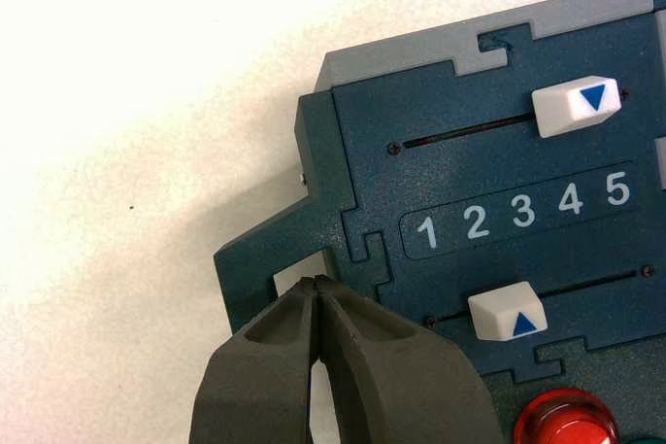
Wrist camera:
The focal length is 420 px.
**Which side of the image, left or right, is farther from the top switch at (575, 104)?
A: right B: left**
B: left

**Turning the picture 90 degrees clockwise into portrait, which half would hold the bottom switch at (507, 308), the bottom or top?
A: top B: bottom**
B: bottom

